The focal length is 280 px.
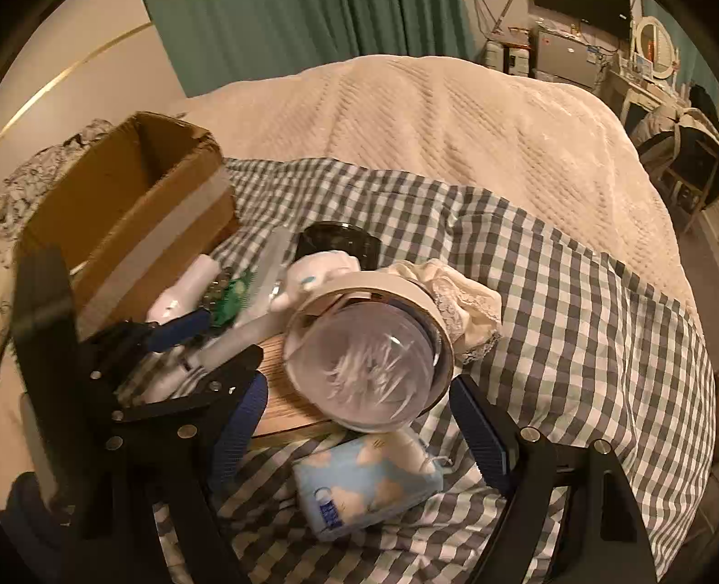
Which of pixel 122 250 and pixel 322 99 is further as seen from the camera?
pixel 322 99

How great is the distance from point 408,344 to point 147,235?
0.232m

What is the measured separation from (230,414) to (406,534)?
0.123 meters

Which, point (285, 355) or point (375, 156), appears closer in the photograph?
point (285, 355)

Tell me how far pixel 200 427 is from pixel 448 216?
23.7 cm

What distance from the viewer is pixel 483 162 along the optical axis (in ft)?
0.876

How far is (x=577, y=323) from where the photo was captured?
0.145 meters

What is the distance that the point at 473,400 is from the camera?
0.290 feet

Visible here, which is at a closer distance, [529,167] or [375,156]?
[529,167]

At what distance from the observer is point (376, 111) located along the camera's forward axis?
342mm

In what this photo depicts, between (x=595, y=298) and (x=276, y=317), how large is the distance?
23.4cm

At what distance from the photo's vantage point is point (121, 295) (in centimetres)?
18.9

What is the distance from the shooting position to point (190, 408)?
7.5cm

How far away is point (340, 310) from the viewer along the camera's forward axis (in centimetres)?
11.6

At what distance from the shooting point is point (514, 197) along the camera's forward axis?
0.799 ft

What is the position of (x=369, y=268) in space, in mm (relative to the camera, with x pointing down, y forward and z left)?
(-19, 220, -7)

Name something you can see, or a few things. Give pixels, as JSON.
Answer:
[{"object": "clear domed jar", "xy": [369, 359]}]

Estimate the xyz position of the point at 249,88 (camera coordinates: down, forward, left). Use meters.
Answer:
(-0.548, 0.565, 0.292)
